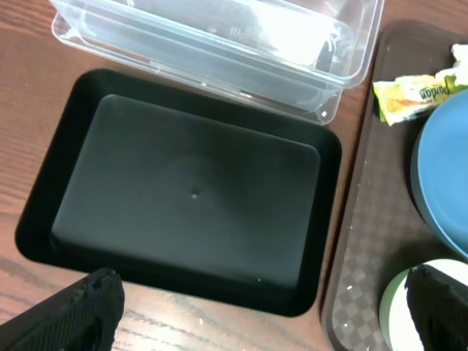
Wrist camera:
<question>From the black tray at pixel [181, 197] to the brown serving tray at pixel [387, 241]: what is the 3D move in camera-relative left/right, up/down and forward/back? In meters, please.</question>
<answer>0.219 metres to the right, 0.049 metres down, 0.020 metres forward</answer>
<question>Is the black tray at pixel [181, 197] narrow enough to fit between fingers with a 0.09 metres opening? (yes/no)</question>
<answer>No</answer>
